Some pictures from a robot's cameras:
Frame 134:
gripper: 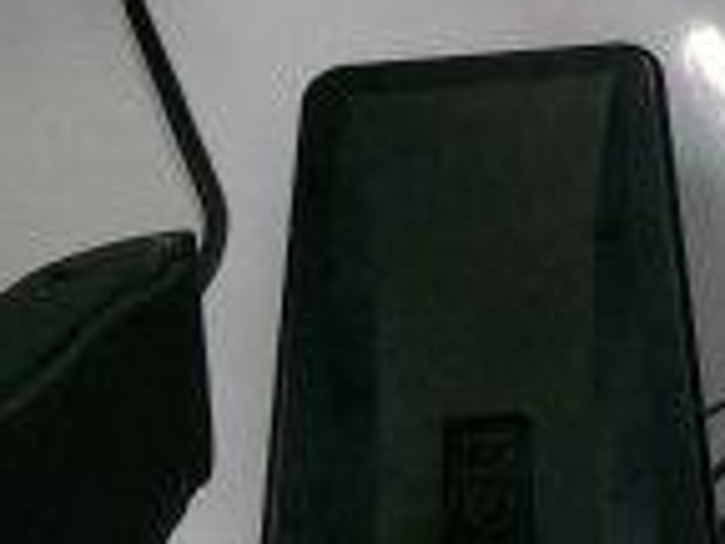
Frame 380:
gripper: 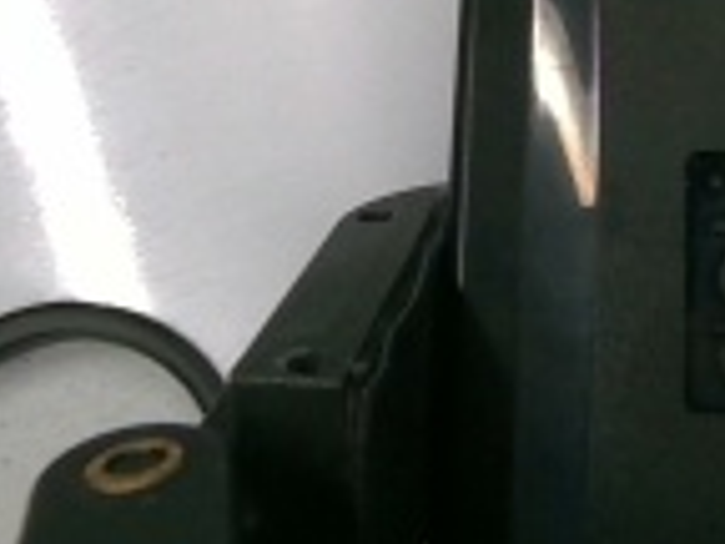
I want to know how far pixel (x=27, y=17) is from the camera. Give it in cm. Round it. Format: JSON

{"answer_cm": 13}

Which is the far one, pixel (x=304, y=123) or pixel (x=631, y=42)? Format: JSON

{"answer": "pixel (x=304, y=123)"}

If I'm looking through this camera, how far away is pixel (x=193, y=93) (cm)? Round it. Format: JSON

{"answer_cm": 13}

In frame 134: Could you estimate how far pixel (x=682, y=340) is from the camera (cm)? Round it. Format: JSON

{"answer_cm": 12}

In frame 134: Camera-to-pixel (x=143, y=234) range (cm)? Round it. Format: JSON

{"answer_cm": 19}

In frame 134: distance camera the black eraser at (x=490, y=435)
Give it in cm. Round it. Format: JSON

{"answer_cm": 12}

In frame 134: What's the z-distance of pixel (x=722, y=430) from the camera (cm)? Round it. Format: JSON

{"answer_cm": 15}

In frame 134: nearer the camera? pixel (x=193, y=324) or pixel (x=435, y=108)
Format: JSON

{"answer": "pixel (x=193, y=324)"}

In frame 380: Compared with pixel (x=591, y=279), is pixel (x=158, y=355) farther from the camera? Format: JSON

{"answer": true}

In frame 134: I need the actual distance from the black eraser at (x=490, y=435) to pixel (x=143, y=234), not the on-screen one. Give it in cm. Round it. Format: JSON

{"answer_cm": 9}

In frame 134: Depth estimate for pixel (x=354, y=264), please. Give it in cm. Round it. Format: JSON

{"answer_cm": 14}

